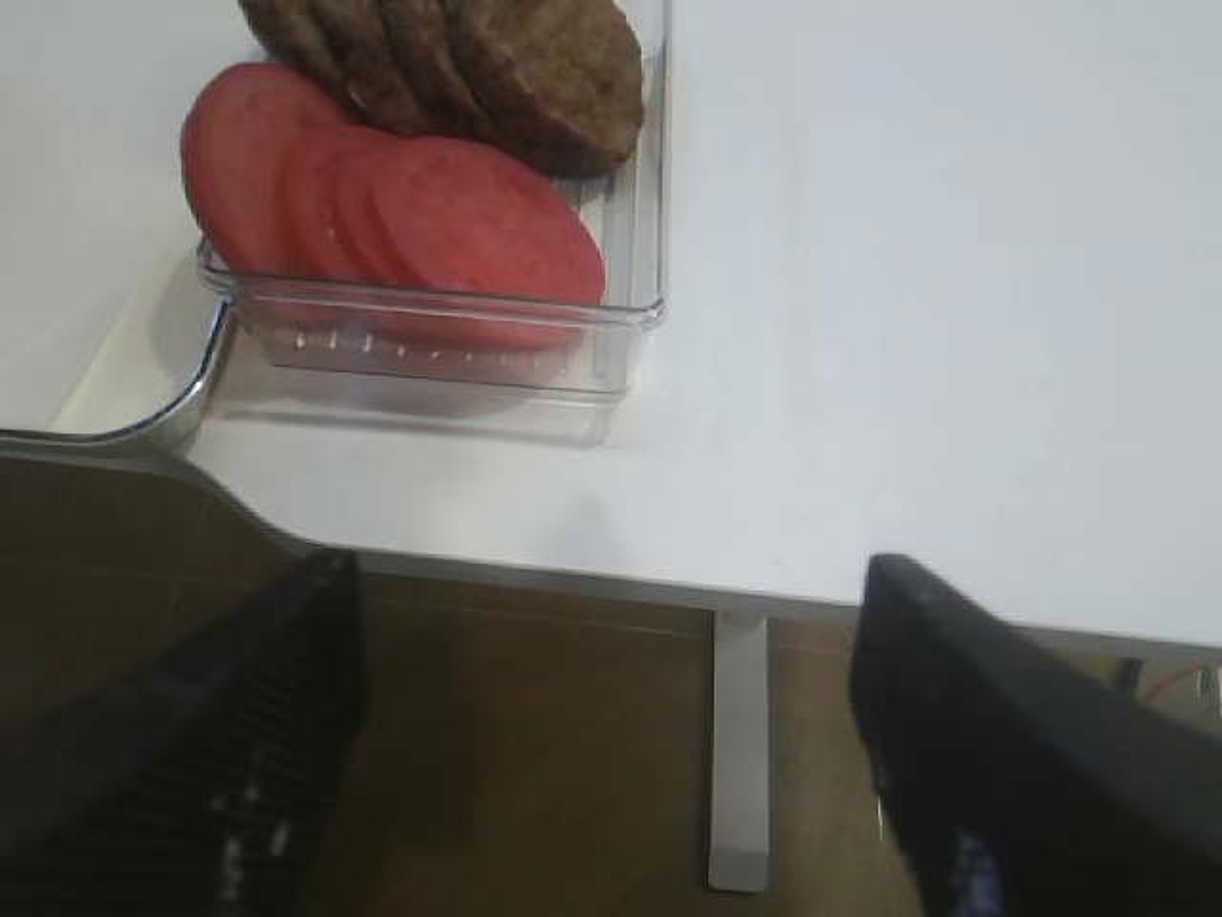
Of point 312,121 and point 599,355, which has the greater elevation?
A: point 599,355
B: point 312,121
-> B: point 312,121
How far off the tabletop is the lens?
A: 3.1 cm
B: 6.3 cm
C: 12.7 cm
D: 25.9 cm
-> D: 25.9 cm
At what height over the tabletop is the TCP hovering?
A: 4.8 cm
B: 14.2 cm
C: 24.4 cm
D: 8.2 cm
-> B: 14.2 cm
